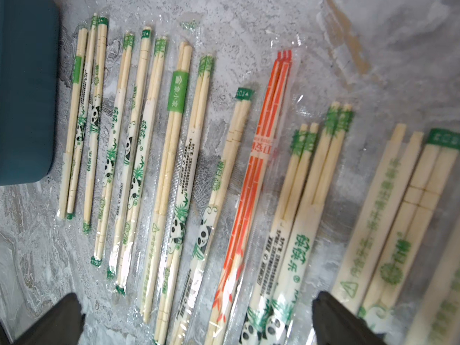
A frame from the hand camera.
Prompt: Is the shallow dark teal plastic tray at <8, 106> to the gripper's left or to its right?
Response: I'd say left.

Prompt: what's the forward distance to the shallow dark teal plastic tray at <8, 106> from the fingertips along the gripper's pointing direction
Response: I'd say 19.0 centimetres.

